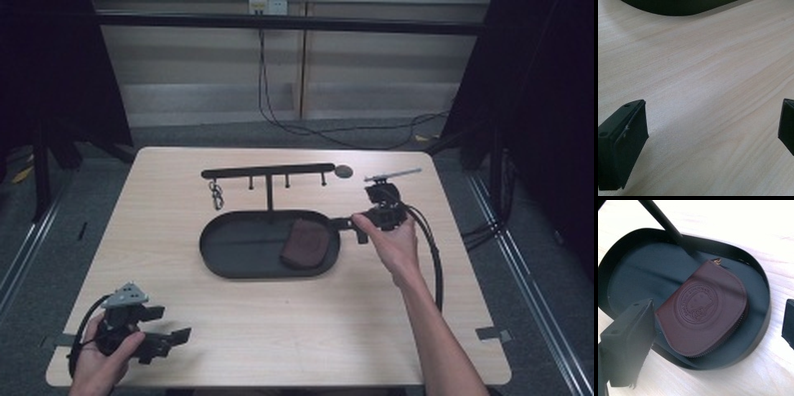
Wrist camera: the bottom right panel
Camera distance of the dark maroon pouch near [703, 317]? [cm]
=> The camera is 19.1 centimeters from the dark maroon pouch near [703, 317].
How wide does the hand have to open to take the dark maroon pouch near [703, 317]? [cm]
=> 10.5 centimeters wide.
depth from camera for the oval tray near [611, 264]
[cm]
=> 32.1 centimeters.
